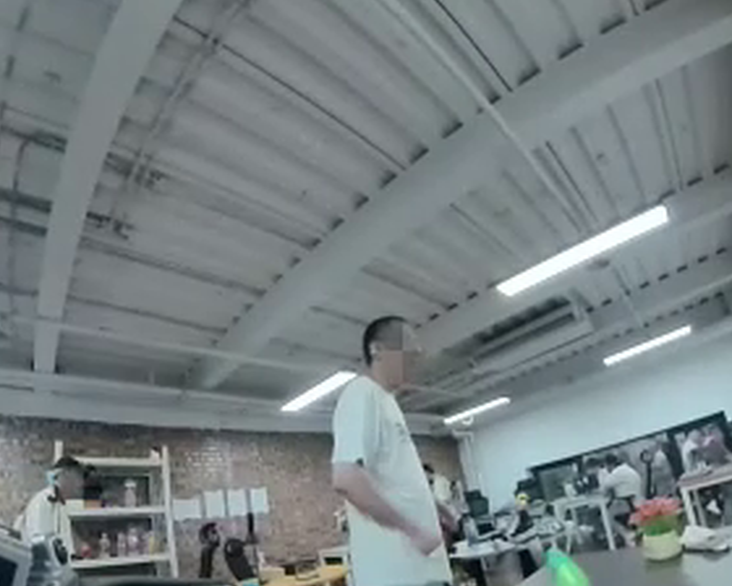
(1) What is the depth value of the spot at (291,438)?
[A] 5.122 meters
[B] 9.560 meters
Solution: A
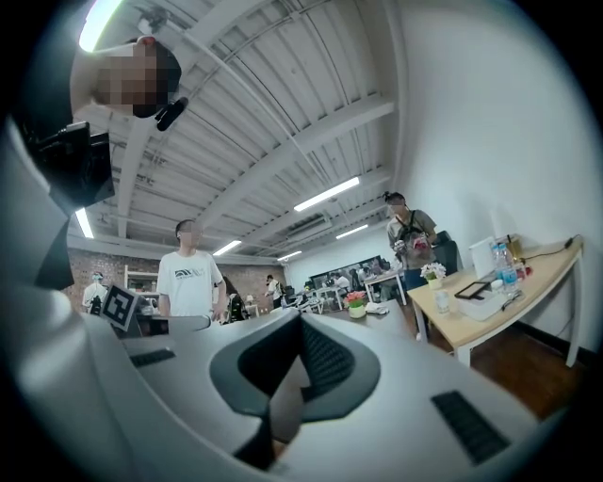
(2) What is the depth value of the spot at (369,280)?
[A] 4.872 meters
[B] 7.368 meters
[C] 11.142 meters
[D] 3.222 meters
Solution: D
